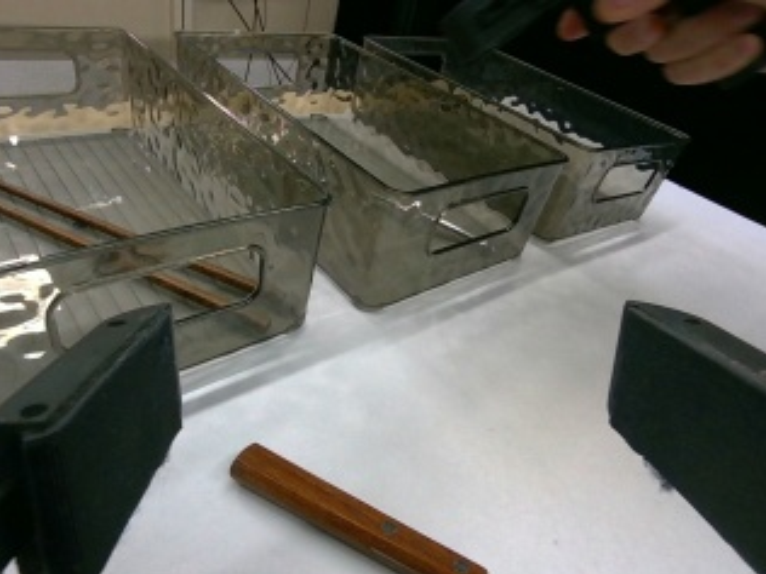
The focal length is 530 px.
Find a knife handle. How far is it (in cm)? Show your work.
Location: (263, 471)
Opposite edges: (347, 541), (367, 505)
Size in the image = sqrt((367 - 347)^2 + (541 - 505)^2) = 41 px
Physical size: about 1.4 cm
Distance from the camera = focal length * physical size / size in the image = 530 * 1.4 / 41 = 18.1 cm
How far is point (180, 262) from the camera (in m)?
0.20
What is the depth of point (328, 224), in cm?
29.6
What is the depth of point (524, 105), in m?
0.55
